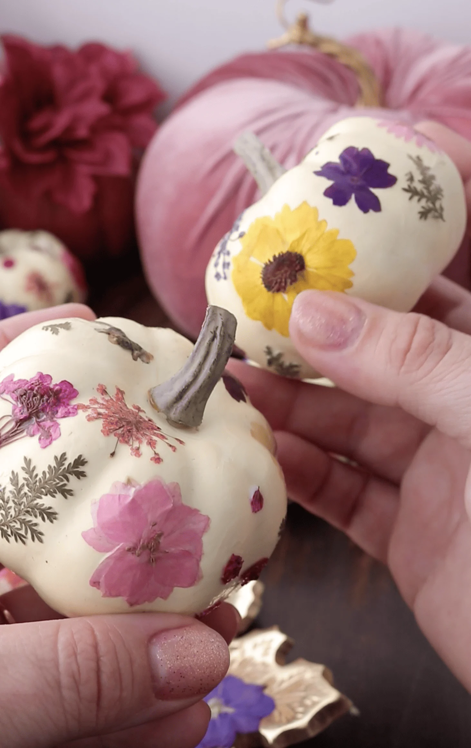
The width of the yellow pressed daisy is twenty-nine millimetres.
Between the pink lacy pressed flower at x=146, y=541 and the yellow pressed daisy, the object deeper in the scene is the yellow pressed daisy.
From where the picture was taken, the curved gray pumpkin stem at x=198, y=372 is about two hundred twenty-five millimetres away.
